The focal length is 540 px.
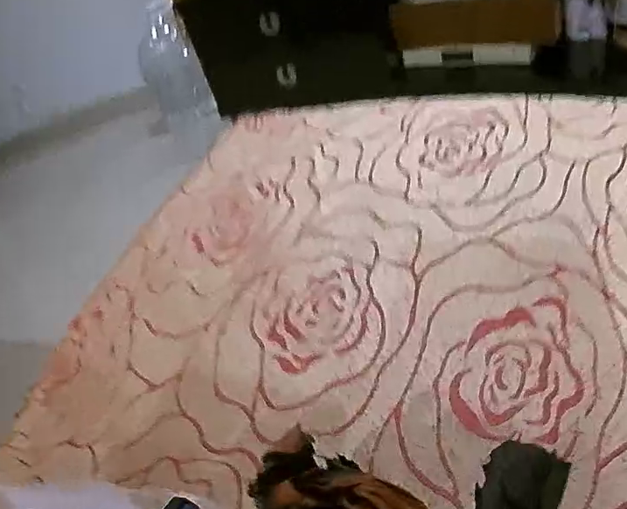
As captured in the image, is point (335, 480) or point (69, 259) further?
point (69, 259)

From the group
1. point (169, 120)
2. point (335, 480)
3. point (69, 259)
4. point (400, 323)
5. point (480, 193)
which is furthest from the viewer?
point (169, 120)

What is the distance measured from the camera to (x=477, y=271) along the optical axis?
0.24m

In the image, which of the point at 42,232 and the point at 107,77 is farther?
the point at 107,77

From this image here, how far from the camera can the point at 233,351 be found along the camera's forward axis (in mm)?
252

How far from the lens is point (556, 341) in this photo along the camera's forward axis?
19.6 centimetres

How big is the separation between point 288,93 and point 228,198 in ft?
3.25

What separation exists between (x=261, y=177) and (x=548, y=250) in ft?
0.68

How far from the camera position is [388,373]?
0.694 feet

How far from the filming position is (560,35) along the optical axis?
1049mm

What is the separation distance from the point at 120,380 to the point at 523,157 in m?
0.26

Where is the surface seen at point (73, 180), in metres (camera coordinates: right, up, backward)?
(-0.867, 0.290, -1.797)

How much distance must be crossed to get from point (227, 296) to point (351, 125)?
176 mm

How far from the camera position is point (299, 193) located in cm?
34.1

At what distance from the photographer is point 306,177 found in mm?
354

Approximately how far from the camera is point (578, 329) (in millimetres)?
196

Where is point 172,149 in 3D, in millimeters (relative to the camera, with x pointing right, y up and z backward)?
(-436, 326, -1602)

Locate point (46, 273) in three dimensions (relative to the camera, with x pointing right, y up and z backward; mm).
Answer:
(-726, -20, -1340)

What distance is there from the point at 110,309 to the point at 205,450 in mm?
142

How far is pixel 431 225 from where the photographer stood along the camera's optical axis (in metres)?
0.28

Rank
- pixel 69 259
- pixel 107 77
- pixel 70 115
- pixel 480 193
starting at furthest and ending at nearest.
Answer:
pixel 70 115, pixel 107 77, pixel 69 259, pixel 480 193

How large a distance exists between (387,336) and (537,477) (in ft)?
0.39
